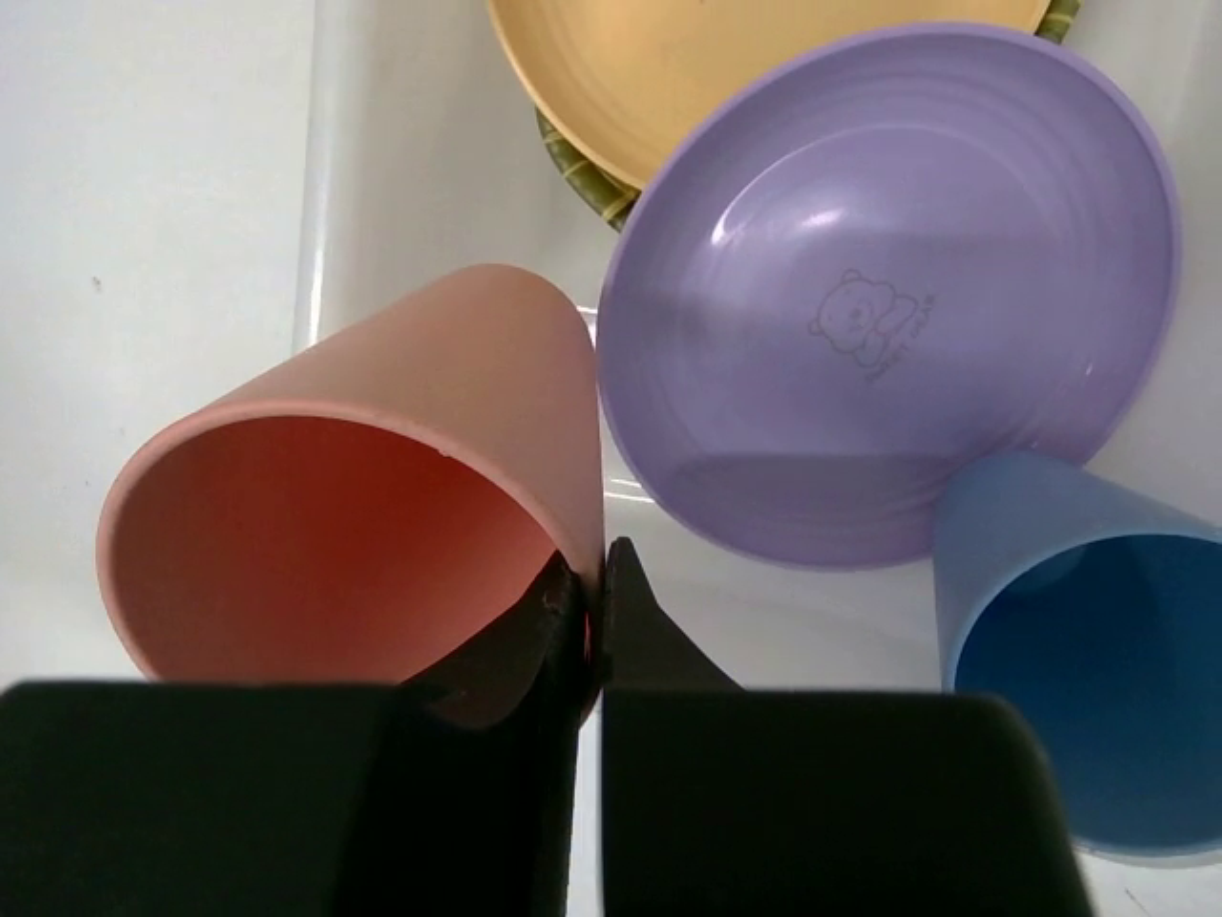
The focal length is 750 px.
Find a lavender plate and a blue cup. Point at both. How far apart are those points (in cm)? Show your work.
Lavender plate: at (898, 272), depth ≈ 26.7 cm
Blue cup: at (1079, 587), depth ≈ 28.2 cm
Difference in the image plane ≈ 13.8 cm
Depth difference = 28.2 - 26.7 = 1.5 cm
Total distance = √(difference in the image plane² + depth difference²) = √(13.8² + 1.5²) = 13.9 cm
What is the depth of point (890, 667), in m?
0.340
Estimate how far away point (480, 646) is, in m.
0.090
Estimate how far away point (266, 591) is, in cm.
15.2
